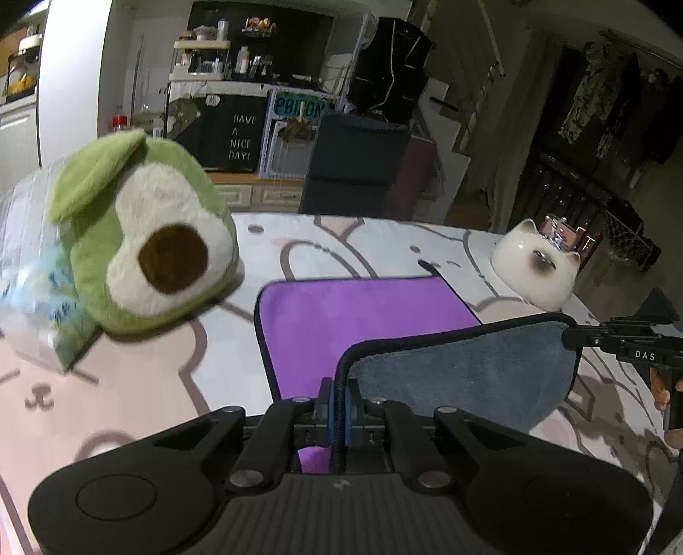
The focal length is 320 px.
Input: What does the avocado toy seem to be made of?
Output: Soft plush fabric
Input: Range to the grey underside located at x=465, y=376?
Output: approx. 20.2 cm
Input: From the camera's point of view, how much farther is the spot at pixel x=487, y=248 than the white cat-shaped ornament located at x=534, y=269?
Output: approx. 14.4 cm
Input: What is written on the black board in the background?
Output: Have a nice day!
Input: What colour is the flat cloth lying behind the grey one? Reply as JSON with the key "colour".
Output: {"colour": "purple"}
